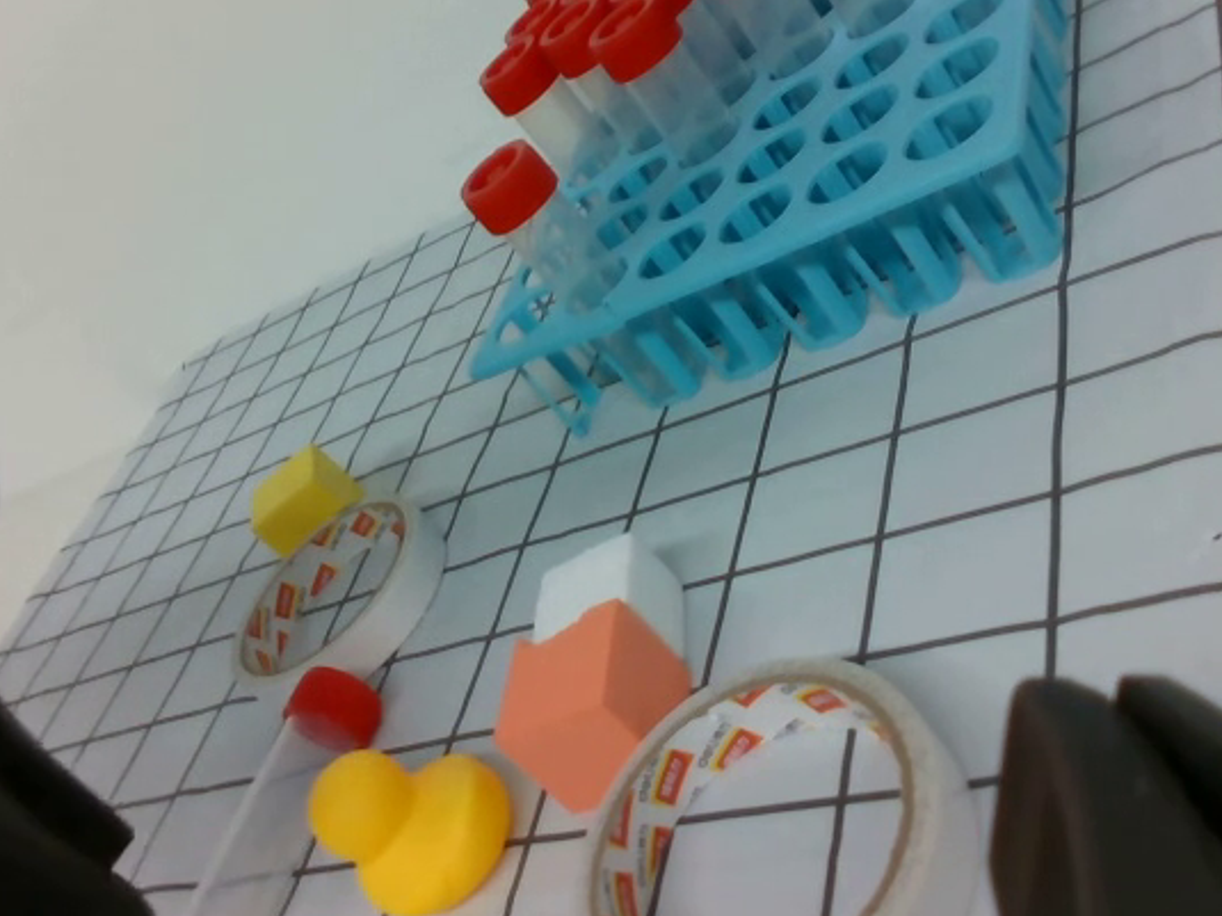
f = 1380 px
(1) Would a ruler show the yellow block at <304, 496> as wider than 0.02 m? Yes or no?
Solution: Yes
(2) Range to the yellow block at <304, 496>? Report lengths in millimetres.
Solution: Roughly 560 mm
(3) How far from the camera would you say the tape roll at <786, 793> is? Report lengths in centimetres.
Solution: Roughly 32.3 cm
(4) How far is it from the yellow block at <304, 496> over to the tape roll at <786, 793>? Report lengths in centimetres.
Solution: Roughly 28.6 cm
